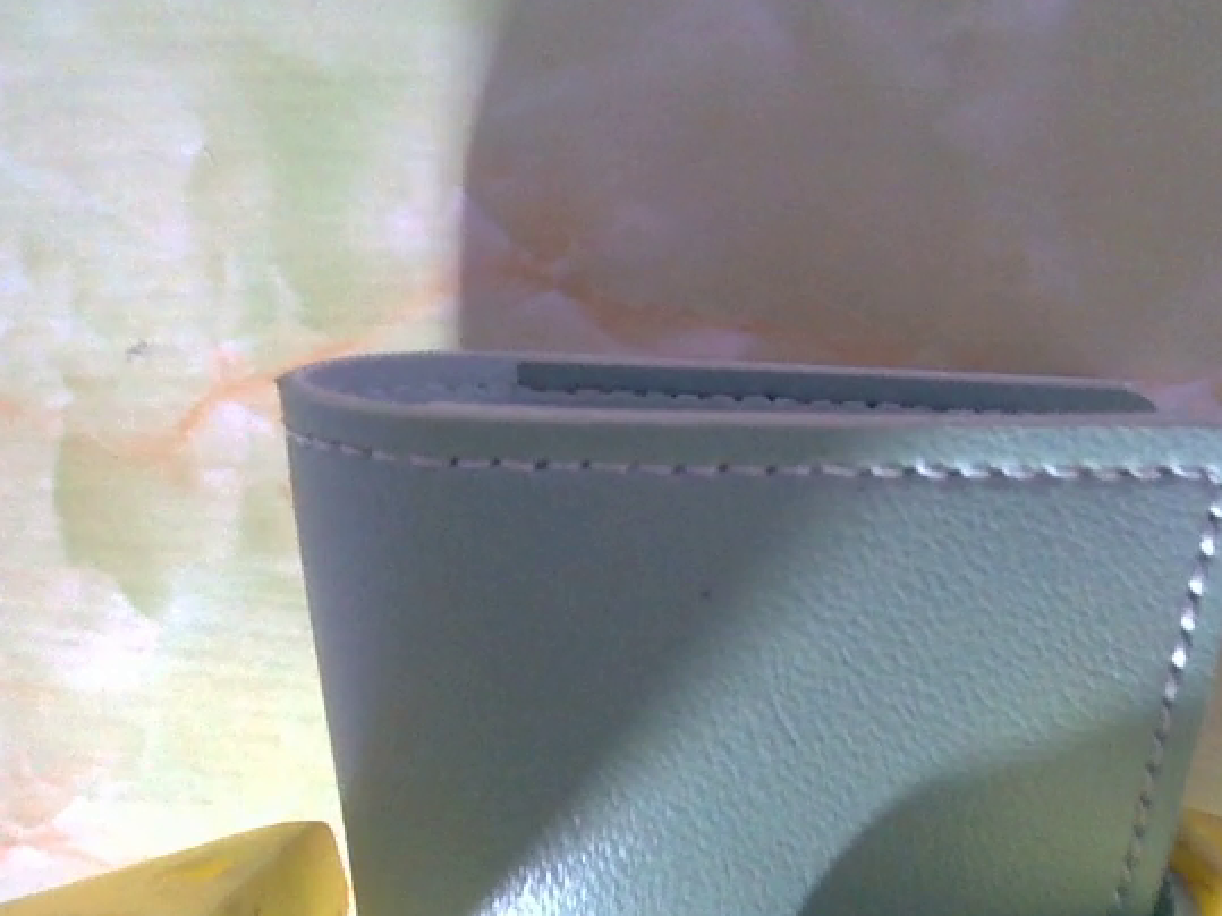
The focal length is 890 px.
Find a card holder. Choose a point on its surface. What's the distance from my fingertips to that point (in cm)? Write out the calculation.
Where the fingertips would meet: at (721, 857), depth ~ 9.3 cm
Card holder: at (744, 717), depth ~ 6.0 cm
Ahead = object depth - fingertip depth = 6.0 - 9.3 = -3.3 cm
Right of the fingertips ~ 0.1 cm
Down from the fingertips ~ -2.2 cm
Straight-line distance = sqrt(ahead**2 + right**2 + down**2) = sqrt((-3.3)**2 + 0.1**2 + (-2.2)**2) = 4.0 cm
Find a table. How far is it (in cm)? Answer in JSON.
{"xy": [200, 239], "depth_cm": 8.3}
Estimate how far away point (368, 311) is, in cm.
8.4
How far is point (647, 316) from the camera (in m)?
0.082
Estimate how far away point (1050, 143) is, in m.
0.075
